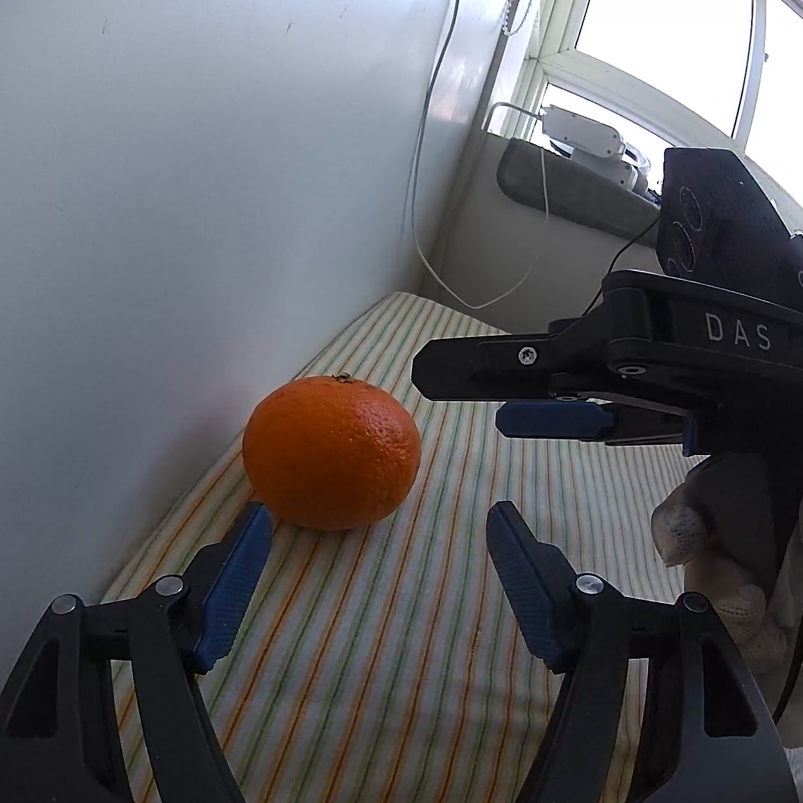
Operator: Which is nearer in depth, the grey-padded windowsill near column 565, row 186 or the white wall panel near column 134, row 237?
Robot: That's the white wall panel.
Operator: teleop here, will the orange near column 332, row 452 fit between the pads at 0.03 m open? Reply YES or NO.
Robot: NO
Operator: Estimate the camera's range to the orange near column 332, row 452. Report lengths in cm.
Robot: 13.1 cm or so.
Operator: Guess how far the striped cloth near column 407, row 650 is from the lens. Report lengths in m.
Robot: Roughly 0.123 m from the viewpoint.
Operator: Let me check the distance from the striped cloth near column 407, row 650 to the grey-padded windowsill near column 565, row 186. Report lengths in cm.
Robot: About 49.7 cm.
